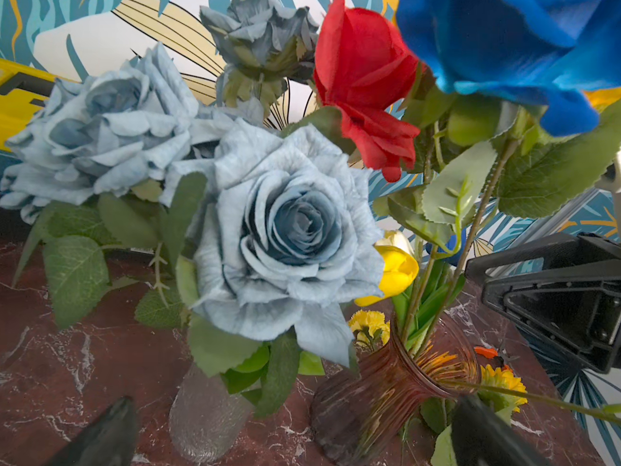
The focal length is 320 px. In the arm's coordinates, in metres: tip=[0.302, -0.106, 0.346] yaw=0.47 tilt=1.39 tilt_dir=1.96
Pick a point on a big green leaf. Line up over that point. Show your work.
Big green leaf: pixel (72, 254)
Going straight down, the gripper lands: below the picture
Offset right in the picture ~ -0.095 m
Offset up in the picture ~ 0.069 m
Picture right, in the arm's axes = (cos(yaw), sin(yaw)) = (cos(0.47), sin(0.47)) = (0.892, 0.453)
Picture up, in the arm's axes = (-sin(yaw), cos(yaw)) = (-0.453, 0.892)
Move = offset right * picture right + offset up * picture up = -0.095 * (0.892, 0.453) + 0.069 * (-0.453, 0.892) = (-0.116, 0.019) m
Goal = tip + move = (0.302, -0.106) + (-0.116, 0.019) = (0.186, -0.087) m
Distance to move = sqrt((-0.116)**2 + 0.019**2) = 0.118 m
Lined up already (within 0.02 m)? 0.118 >= 0.02, so no
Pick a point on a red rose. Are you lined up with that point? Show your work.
Red rose: pixel (366, 64)
Going straight down, the gripper lands: below the picture
Offset right in the picture ~ 0.010 m
Offset up in the picture ~ 0.132 m
Picture right, in the arm's axes = (cos(yaw), sin(yaw)) = (cos(0.47), sin(0.47)) = (0.892, 0.453)
Picture up, in the arm's axes = (-sin(yaw), cos(yaw)) = (-0.453, 0.892)
Move = offset right * picture right + offset up * picture up = 0.010 * (0.892, 0.453) + 0.132 * (-0.453, 0.892) = (-0.051, 0.122) m
Goal = tip + move = (0.302, -0.106) + (-0.051, 0.122) = (0.251, 0.016) m
Distance to move = sqrt((-0.051)**2 + 0.122**2) = 0.132 m
Lined up (within 0.02 m)? 0.132 >= 0.02, so no
